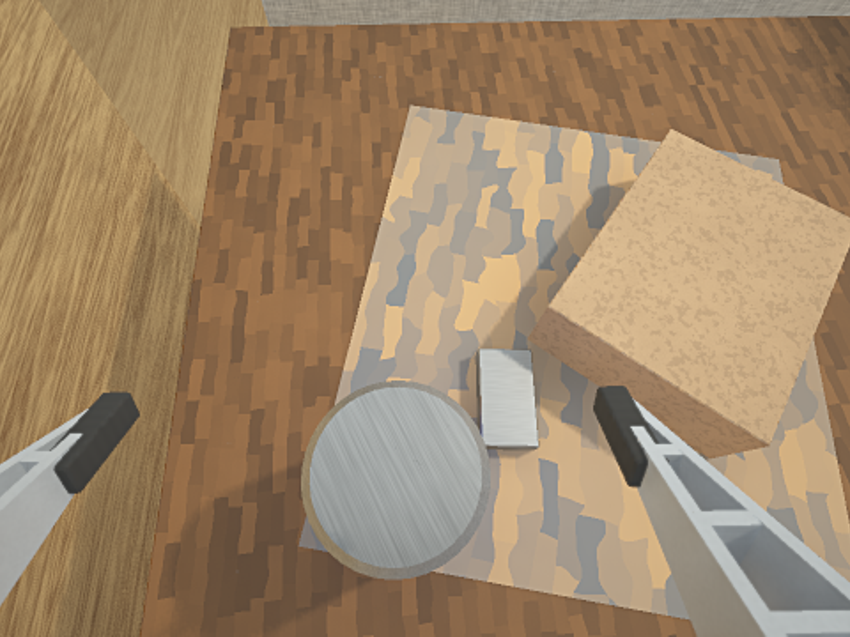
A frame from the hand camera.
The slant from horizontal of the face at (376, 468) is 0°.
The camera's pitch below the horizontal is 66°.
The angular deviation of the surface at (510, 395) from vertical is 90°.
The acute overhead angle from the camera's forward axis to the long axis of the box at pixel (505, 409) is 2°.
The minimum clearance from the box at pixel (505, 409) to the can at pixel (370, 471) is 1.6 cm.
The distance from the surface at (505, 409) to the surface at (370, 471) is 12.8 cm.
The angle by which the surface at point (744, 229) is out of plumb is 90°.
